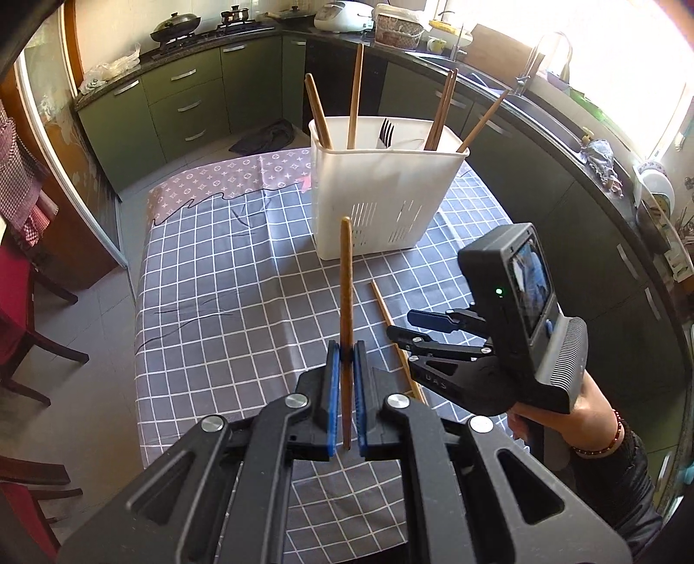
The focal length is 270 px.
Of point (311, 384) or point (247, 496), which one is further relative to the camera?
point (311, 384)

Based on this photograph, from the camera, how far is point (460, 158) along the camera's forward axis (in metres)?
0.211

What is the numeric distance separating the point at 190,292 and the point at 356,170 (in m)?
0.233

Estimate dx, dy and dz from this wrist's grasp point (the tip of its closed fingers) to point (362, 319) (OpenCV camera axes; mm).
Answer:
(20, 4, 160)

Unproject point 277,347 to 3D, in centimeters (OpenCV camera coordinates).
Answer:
(-6.9, 6.5, 26.5)

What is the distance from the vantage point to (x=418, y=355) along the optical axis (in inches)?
8.15

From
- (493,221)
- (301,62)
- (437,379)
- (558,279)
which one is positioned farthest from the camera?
(301,62)

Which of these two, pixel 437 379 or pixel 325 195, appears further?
pixel 325 195

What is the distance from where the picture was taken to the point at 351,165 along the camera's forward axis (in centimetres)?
19.7

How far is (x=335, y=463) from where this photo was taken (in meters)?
0.214

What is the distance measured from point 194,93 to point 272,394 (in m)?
1.668

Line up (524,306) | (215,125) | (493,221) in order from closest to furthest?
(524,306), (493,221), (215,125)

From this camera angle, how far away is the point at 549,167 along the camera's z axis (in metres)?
0.560

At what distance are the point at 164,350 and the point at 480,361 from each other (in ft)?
1.013

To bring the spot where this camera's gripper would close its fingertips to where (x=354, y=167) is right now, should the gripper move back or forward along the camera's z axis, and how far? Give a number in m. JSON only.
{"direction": "forward", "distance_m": 0.068}

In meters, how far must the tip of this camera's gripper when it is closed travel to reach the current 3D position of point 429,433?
0.071

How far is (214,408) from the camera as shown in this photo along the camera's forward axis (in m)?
0.225

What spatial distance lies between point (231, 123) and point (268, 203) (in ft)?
5.131

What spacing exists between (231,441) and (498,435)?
0.258 ft

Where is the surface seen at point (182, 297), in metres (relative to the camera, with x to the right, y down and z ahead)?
(-0.193, 0.016, 0.278)

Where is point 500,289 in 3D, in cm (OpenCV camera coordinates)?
(8.4, 0.3, 12.7)

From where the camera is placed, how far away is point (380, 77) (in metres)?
0.854

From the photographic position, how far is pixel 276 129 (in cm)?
164.3

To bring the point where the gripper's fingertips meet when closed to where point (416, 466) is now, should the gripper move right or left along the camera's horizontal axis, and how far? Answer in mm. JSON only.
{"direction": "right", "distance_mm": 18}

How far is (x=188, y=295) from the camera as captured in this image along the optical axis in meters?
0.280

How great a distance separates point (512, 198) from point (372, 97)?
0.727 m
